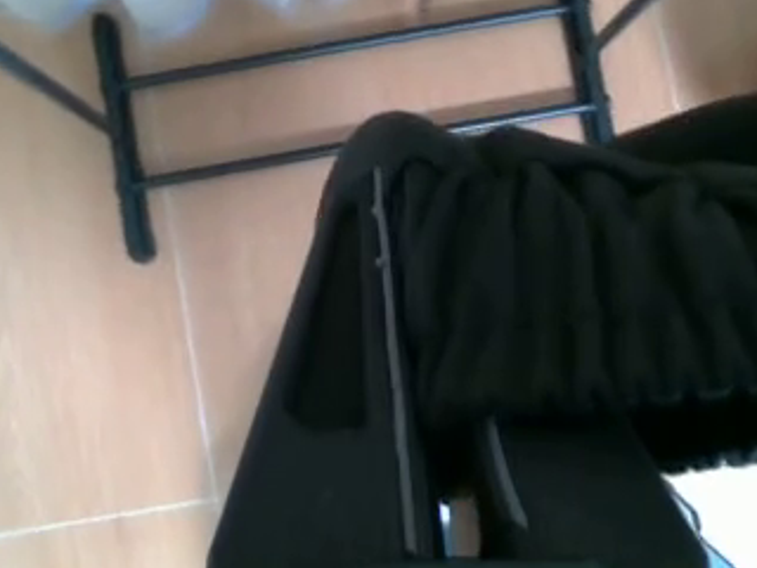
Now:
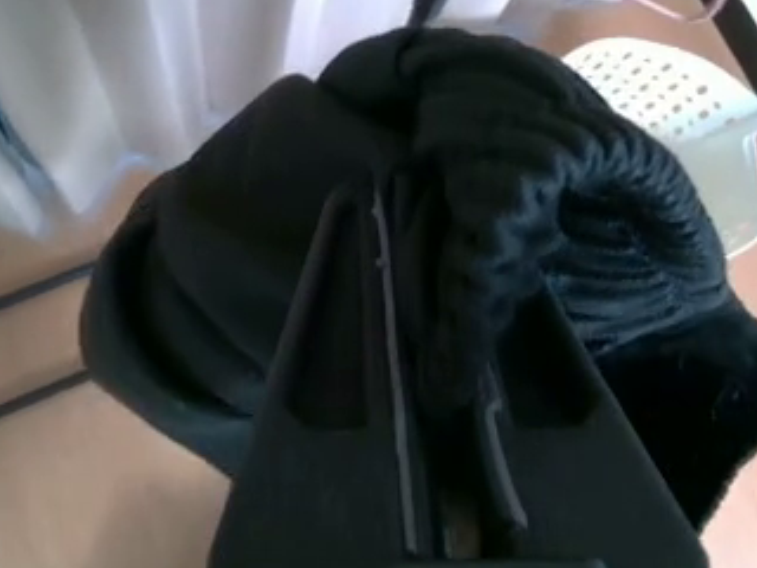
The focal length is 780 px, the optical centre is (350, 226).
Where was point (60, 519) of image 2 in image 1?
[260, 284]
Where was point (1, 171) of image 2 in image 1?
out of view
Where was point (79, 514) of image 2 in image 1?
[278, 285]
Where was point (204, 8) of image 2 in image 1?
out of view
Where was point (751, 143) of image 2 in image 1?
out of view
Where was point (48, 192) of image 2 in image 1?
out of view
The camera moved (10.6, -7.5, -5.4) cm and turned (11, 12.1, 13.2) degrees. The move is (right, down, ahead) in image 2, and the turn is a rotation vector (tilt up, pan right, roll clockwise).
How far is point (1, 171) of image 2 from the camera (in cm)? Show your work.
Match in image 1: out of view, so can't triangulate
Depth by eye ~ 104.7 cm
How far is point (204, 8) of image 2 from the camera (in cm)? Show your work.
Match in image 1: out of view, so can't triangulate
Depth by eye ~ 105.5 cm
